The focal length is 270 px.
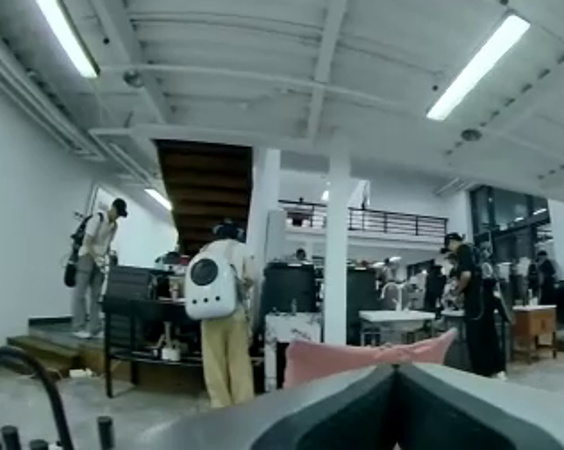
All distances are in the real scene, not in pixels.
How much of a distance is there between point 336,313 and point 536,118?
312.3cm

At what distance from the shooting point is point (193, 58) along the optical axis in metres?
2.443

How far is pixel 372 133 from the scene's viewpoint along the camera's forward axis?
3115 mm

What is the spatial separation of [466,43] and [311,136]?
6.237ft

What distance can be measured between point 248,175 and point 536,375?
4.496 m

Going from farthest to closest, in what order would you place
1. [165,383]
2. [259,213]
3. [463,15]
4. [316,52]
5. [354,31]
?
[259,213] > [165,383] > [316,52] > [354,31] > [463,15]

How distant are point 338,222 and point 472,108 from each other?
1947 mm

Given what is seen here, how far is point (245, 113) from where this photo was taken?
3186 mm

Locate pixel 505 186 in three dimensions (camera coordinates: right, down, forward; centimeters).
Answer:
(332.6, -63.3, 309.9)

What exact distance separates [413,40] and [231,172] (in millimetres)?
3024

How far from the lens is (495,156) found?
2.833 metres

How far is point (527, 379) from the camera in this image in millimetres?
1812

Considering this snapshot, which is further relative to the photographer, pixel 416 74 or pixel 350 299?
pixel 350 299

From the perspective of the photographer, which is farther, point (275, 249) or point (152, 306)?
point (275, 249)

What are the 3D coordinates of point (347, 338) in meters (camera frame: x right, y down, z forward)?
(0.675, 1.303, 2.891)

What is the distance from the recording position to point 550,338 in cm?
232.6

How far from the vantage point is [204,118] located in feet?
11.173

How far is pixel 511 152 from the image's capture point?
2645 millimetres

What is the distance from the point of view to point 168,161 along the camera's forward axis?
3.969m

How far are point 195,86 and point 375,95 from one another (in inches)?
74.63

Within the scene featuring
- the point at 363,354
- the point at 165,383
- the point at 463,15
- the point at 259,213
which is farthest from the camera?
the point at 259,213

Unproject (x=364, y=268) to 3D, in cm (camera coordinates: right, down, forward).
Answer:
(96.1, 52.9, 308.9)

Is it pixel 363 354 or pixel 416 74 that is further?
pixel 416 74
